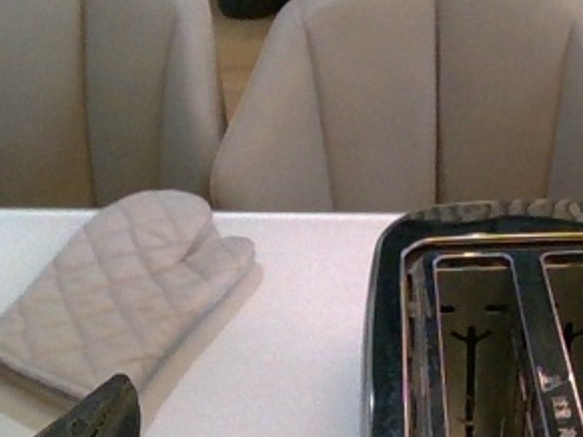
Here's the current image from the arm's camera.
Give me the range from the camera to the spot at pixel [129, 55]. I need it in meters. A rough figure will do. 0.98 meters
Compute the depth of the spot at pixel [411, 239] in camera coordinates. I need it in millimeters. 400 millimeters
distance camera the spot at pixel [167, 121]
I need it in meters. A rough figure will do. 0.95 meters
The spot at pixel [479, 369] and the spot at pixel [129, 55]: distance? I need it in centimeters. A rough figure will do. 69 centimeters
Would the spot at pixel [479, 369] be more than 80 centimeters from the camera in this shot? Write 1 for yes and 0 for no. 0
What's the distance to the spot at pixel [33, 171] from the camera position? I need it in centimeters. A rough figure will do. 107 centimeters
